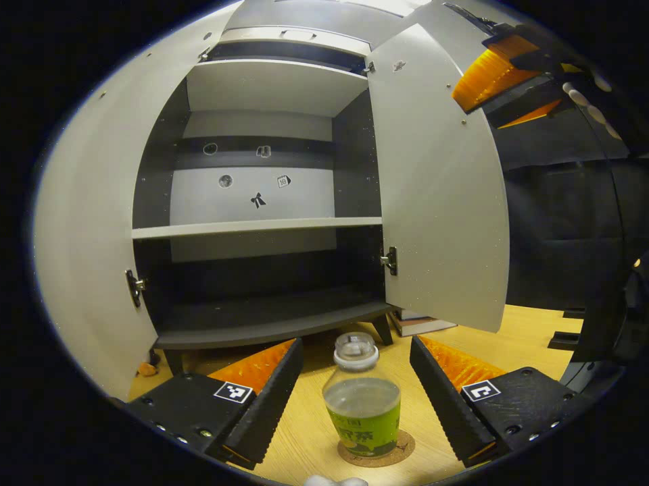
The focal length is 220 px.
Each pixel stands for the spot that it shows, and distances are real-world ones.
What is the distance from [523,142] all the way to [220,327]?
4.583 feet

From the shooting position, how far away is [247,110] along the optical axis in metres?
0.55

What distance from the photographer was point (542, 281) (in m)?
0.73

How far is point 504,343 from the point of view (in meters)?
0.31

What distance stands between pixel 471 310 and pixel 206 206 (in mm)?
654

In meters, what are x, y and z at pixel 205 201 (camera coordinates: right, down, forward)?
(-0.337, -0.130, 0.538)

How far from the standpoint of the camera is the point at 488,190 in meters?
0.21

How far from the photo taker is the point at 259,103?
51.9 centimetres

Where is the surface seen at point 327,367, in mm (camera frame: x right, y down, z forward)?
(-6, 294, 390)

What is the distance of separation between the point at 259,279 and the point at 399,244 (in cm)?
40.1

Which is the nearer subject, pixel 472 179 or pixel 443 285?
pixel 472 179

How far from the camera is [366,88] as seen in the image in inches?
18.09

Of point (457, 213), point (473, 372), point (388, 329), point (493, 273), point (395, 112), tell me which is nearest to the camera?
point (473, 372)

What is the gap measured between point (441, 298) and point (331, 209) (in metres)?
0.47

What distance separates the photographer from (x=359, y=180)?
52.0 cm

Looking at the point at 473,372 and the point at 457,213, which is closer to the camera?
the point at 473,372

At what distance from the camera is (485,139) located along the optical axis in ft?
0.64

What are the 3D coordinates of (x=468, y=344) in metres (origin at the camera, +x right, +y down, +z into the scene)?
(0.311, 0.264, 0.362)

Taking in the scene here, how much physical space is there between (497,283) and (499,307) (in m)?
0.04

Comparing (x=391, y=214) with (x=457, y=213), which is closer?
(x=457, y=213)

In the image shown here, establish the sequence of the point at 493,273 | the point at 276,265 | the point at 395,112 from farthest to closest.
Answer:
the point at 276,265 > the point at 395,112 > the point at 493,273

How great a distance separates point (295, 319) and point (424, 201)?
13.63 inches

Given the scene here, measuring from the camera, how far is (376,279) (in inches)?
18.78
